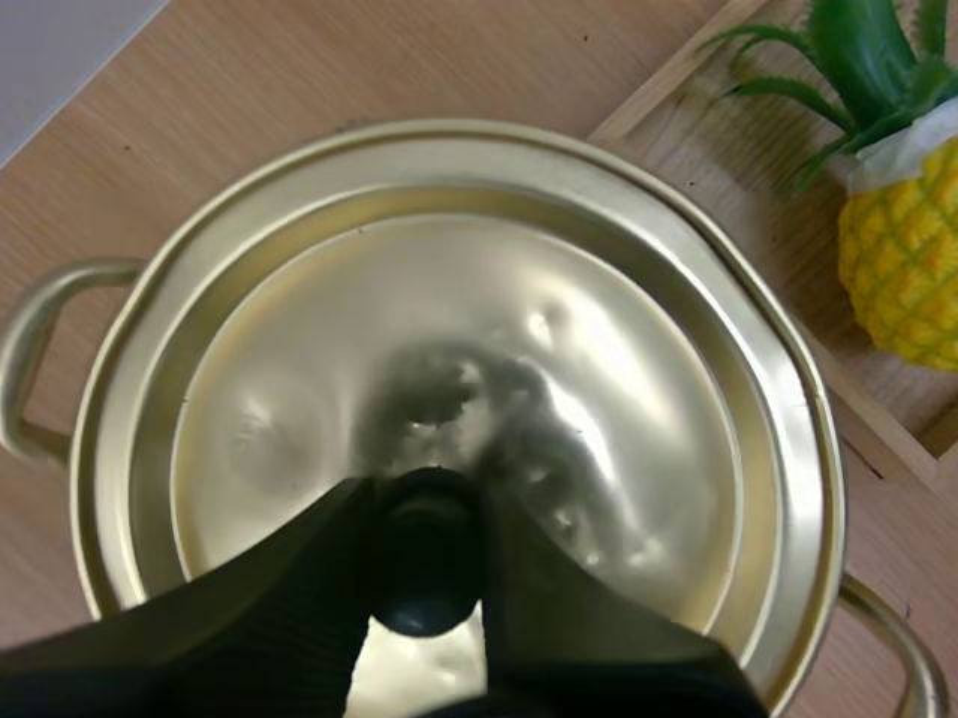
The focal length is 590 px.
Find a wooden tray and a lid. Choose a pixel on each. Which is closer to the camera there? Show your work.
Wooden tray: pixel (734, 153), depth ≈ 20.2 cm
Lid: pixel (470, 298), depth ≈ 13.4 cm
Depths: 13.4 < 20.2
Closer: lid
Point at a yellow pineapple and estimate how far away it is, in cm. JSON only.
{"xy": [895, 112], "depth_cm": 15.5}
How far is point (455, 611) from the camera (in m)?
0.11
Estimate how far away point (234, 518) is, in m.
0.14
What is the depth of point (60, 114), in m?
0.21
